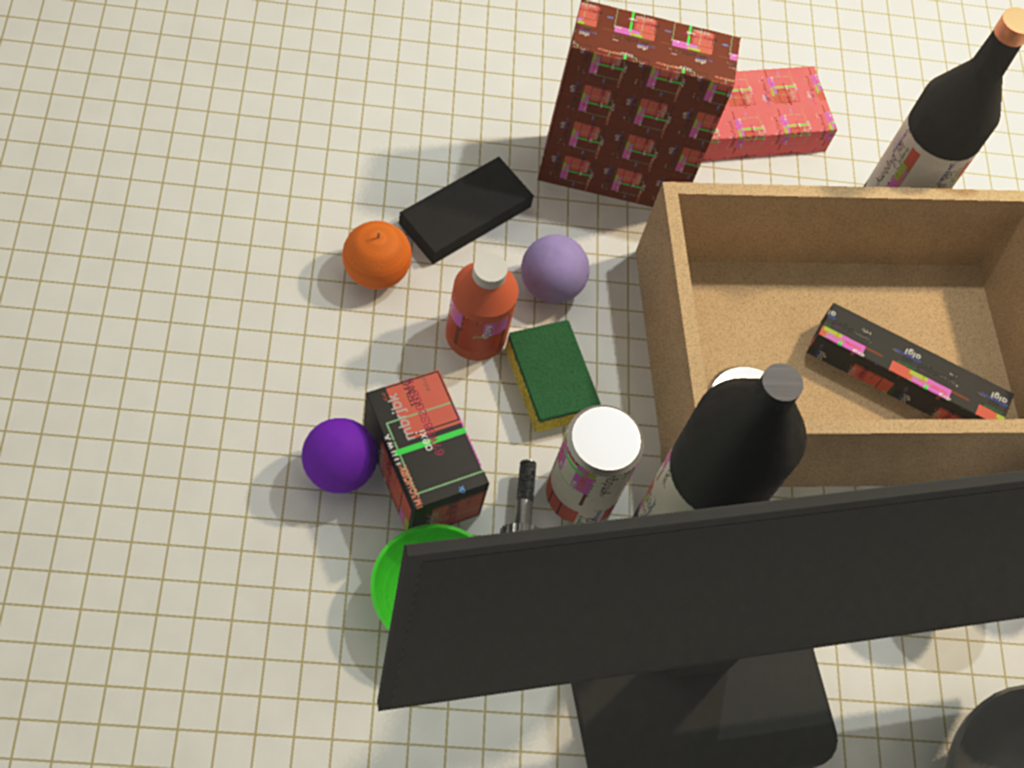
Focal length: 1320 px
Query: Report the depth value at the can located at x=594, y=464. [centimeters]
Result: About 109.5 centimeters.
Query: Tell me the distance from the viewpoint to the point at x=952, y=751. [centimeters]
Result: About 108.1 centimeters.
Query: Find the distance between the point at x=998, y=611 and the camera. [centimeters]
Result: About 107.9 centimeters.
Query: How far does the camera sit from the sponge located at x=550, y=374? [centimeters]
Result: About 123.3 centimeters.
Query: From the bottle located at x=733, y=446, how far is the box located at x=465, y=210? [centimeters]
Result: About 45.7 centimeters.
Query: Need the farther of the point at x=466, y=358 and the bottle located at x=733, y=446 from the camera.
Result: The point at x=466, y=358.
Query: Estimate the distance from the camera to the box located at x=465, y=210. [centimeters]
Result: About 131.4 centimeters.
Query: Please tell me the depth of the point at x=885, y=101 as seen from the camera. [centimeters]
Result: About 148.3 centimeters.
